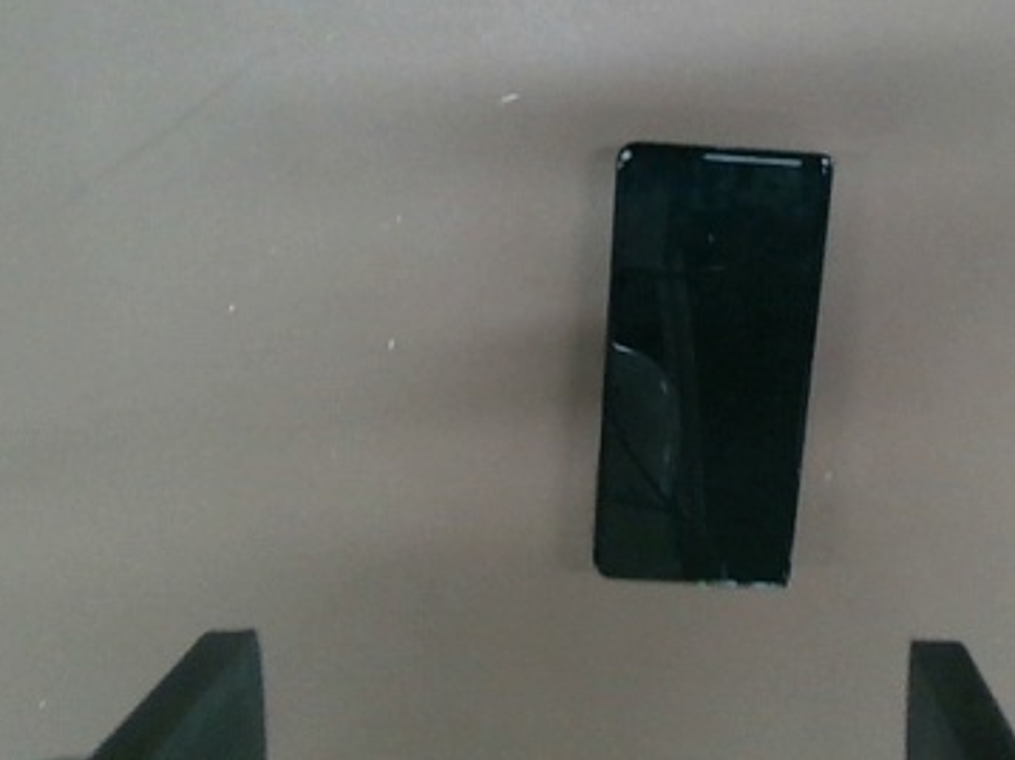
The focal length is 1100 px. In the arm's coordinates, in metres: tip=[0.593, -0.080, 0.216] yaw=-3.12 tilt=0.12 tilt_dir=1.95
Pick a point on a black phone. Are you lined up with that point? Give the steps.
Black phone: at (721, 225)
Going straight down, the gripper lands at: (602, 301)
Gap right in the picture ~ 0.040 m
Gap up in the picture ~ 0.025 m
Picture right, in the arm's axes = (cos(yaw), sin(yaw)) = (cos(-3.12), sin(-3.12)) = (-1.000, -0.022)
Picture up, in the arm's axes = (-sin(yaw), cos(yaw)) = (0.022, -1.000)
Move = gap right * picture right + gap up * picture up = 0.040 * (-1.000, -0.022) + 0.025 * (0.022, -1.000) = (-0.039, -0.026) m
New position = tip + move = (0.593, -0.080) + (-0.039, -0.026) = (0.554, -0.106) m
Length of the move = sqrt((-0.039)**2 + (-0.026)**2) = 0.047 m
Lined up (within 0.02 m)? 0.047 >= 0.02, so no
